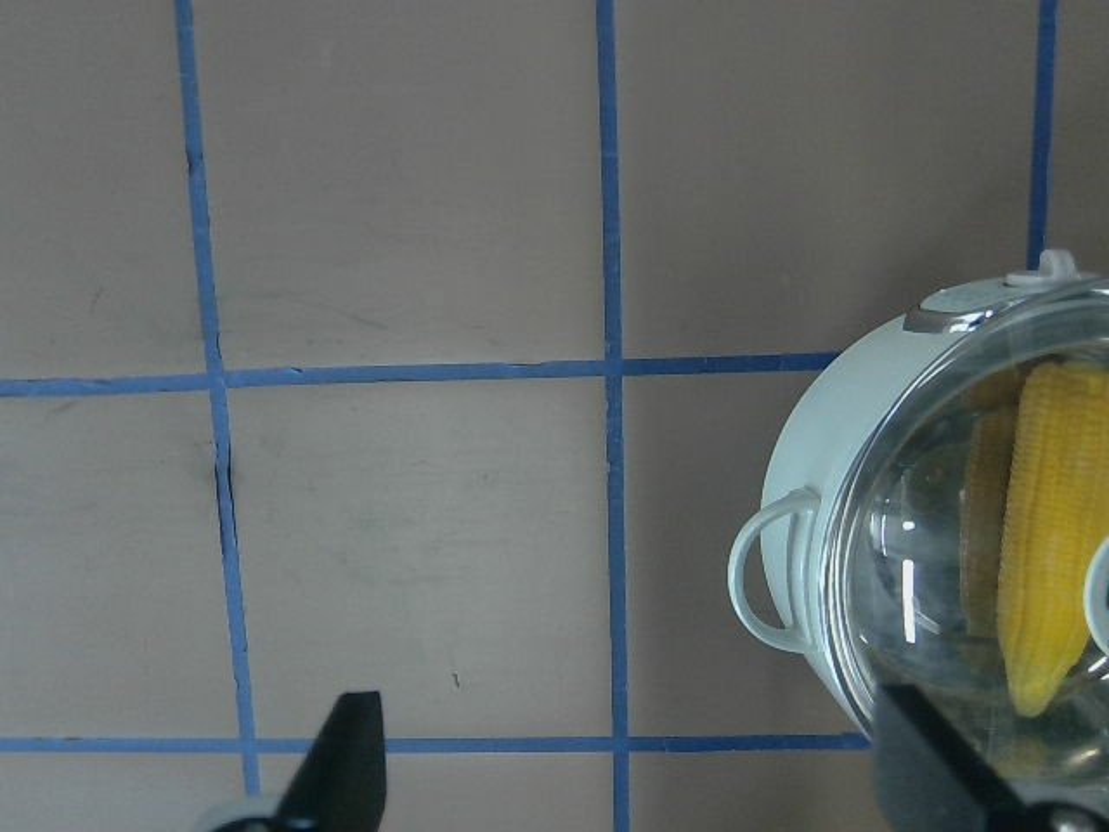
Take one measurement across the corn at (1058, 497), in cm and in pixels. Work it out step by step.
True size ≈ 17.8 cm
Opposite edges: (1039, 712), (1070, 363)
Size in the image = √((1070 − 1039)² + (712 − 363)²) = 350 px
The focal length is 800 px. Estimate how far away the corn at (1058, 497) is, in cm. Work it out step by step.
Depth = focal length × true size ÷ size in the image = 800 × 17.8 ÷ 350 = 40.7 cm
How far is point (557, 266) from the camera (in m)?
0.467
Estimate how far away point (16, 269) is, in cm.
48.1
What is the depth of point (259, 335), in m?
0.480
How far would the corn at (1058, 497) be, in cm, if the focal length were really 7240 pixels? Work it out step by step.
Depth = focal length × true size ÷ size in the image = 7240 × 17.8 ÷ 350 = 368.2 cm
